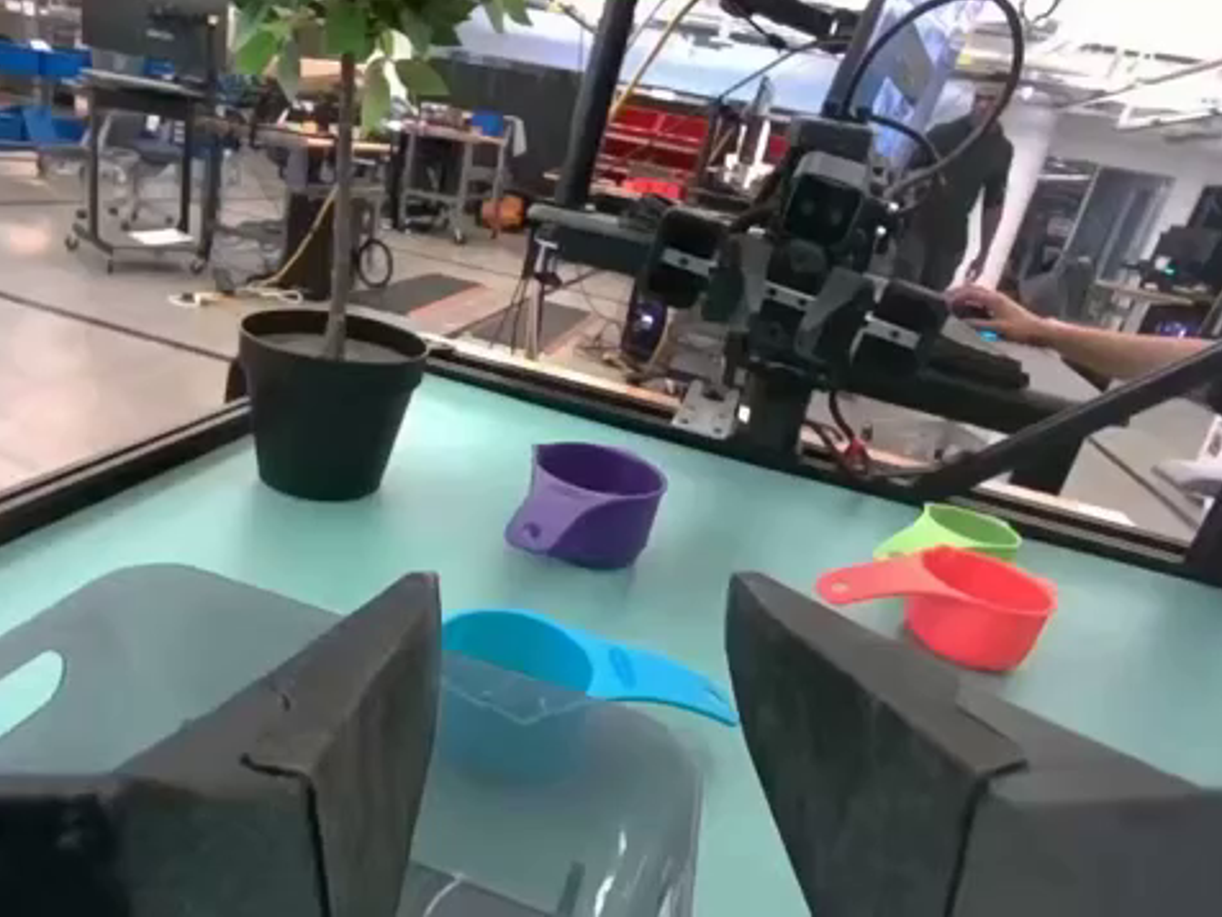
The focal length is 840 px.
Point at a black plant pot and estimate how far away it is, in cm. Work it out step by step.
Location: (329, 404)
Edges: (250, 392), (401, 420)
Size in pixels = √((401 - 250)² + (420 - 392)²) = 154 px
Actual size ≈ 9.2 cm
Distance from the camera = focal length × actual size / size in pixels = 840 × 9.2 / 154 = 50.2 cm
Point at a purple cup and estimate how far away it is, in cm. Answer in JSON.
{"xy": [586, 517], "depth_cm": 48.2}
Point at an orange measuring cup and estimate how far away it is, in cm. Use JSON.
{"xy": [979, 604], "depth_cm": 45.2}
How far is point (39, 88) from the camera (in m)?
5.20
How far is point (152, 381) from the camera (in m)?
3.11
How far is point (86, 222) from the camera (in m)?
4.73
